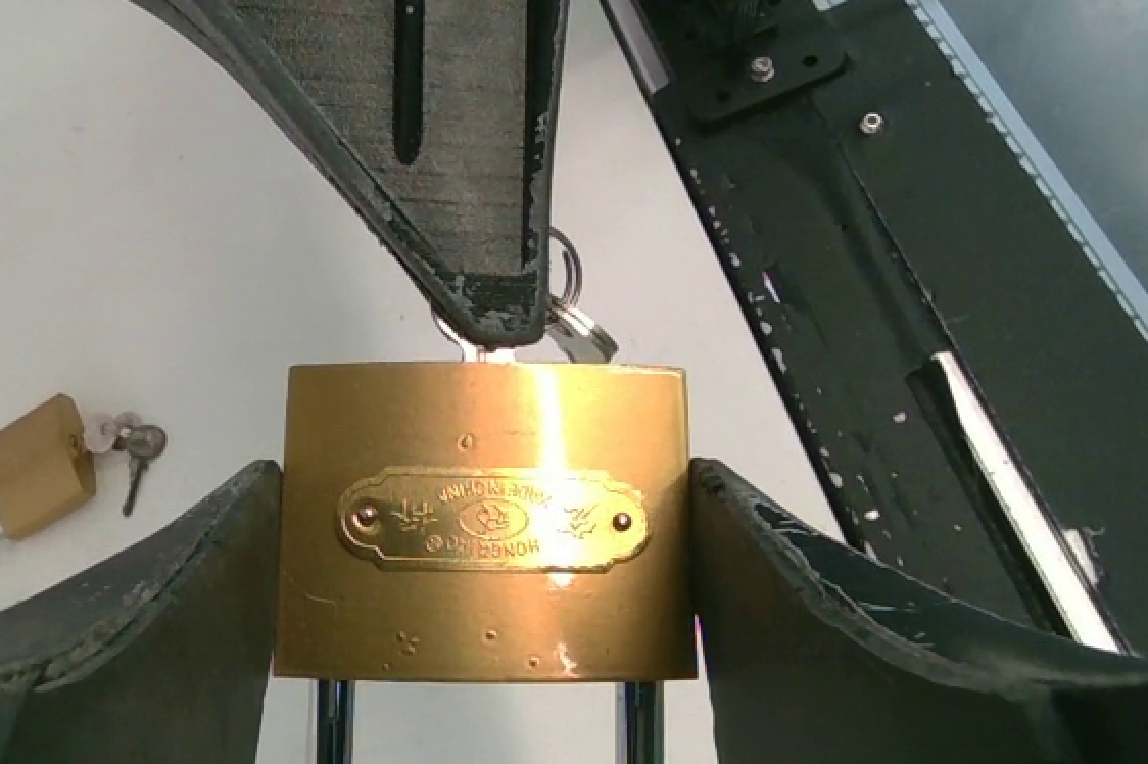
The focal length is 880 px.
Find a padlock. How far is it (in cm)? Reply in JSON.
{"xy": [485, 476], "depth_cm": 13.8}
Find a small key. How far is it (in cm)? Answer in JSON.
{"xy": [141, 440], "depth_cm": 41.5}
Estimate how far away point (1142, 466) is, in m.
0.296
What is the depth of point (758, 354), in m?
0.353
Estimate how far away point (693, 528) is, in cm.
13.6
